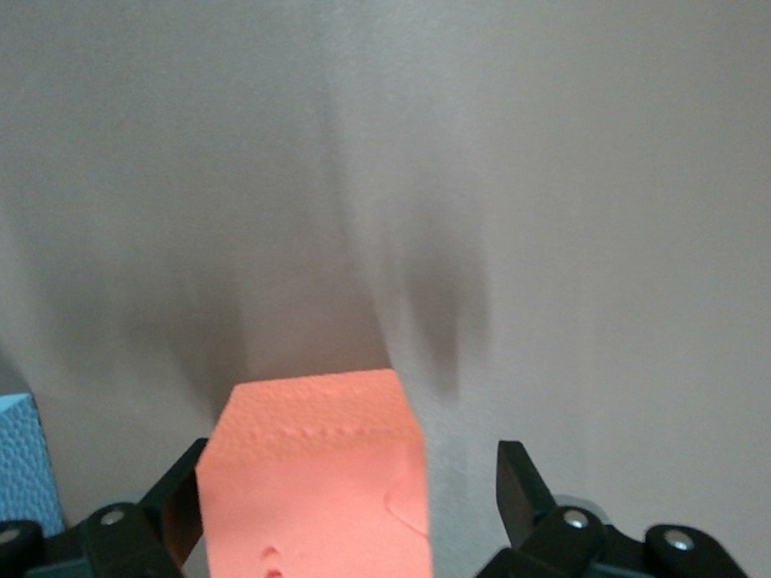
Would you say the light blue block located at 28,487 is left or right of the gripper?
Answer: left
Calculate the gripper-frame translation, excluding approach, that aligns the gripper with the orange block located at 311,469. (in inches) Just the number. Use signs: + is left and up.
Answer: [0.3, 0.9]
